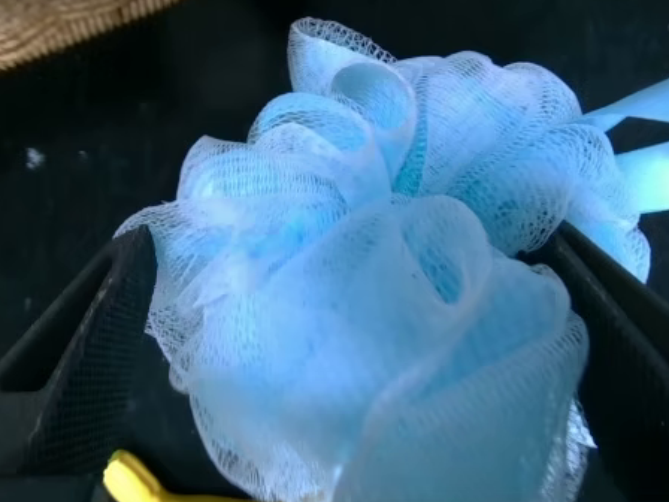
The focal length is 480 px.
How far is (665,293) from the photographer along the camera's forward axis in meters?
0.237

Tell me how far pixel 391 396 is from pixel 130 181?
0.405 ft

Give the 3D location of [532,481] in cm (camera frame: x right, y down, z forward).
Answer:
(3.4, 3.9, 8.5)

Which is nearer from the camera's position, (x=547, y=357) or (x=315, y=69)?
(x=547, y=357)

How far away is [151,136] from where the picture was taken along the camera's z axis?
0.164 m

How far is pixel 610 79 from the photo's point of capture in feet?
0.675

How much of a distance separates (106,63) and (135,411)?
0.421 ft

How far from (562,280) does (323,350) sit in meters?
0.052

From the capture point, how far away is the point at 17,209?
156 mm

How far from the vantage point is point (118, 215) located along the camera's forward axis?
0.542ft

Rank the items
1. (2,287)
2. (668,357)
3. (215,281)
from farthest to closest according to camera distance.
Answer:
(2,287), (215,281), (668,357)

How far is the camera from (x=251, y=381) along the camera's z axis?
0.327 ft

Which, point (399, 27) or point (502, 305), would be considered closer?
point (502, 305)

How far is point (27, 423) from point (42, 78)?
13.0 cm

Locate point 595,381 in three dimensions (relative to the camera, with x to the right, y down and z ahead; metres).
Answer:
(0.049, 0.025, 0.095)

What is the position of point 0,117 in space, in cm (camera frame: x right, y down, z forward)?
(-11.0, -4.4, 15.0)

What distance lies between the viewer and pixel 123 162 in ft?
0.534

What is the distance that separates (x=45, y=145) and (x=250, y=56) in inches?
3.02

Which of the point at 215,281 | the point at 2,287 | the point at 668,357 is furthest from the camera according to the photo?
the point at 2,287

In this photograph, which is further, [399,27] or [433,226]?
[399,27]

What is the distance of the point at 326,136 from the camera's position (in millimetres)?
109

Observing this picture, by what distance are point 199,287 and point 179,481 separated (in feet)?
0.399

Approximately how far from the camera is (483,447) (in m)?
0.084
